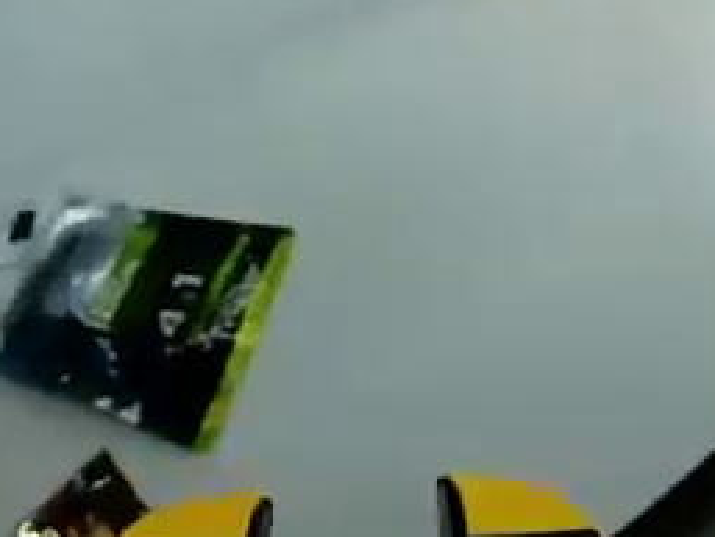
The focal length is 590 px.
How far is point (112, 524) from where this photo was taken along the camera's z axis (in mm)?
220

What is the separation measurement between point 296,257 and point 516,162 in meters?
0.12

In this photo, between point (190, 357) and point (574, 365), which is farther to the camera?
point (190, 357)

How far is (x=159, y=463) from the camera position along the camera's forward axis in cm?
23.4

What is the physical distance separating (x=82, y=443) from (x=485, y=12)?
35.6cm

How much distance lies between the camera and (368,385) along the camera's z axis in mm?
239

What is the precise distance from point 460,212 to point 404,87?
0.332 ft

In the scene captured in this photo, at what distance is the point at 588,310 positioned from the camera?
237 millimetres

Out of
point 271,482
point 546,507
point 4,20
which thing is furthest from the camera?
point 4,20

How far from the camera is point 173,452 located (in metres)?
0.24

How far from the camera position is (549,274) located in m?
0.25

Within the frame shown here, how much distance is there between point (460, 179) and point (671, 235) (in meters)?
0.11

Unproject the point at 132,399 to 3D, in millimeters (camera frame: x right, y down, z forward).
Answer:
(-102, 61, 251)

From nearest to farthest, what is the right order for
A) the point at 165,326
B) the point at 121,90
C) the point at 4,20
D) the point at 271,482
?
the point at 271,482, the point at 165,326, the point at 121,90, the point at 4,20

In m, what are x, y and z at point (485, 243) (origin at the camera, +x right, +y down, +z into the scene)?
(0.058, -0.011, 0.266)

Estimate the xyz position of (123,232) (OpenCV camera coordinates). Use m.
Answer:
(-0.129, -0.018, 0.310)

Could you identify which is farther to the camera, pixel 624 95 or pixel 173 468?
pixel 624 95

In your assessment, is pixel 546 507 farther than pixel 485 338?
No

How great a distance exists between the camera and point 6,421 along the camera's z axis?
0.841ft

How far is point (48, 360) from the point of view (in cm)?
27.1

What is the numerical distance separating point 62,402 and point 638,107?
1.116 feet

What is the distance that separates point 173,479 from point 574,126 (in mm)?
262

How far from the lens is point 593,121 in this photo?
29.6 centimetres
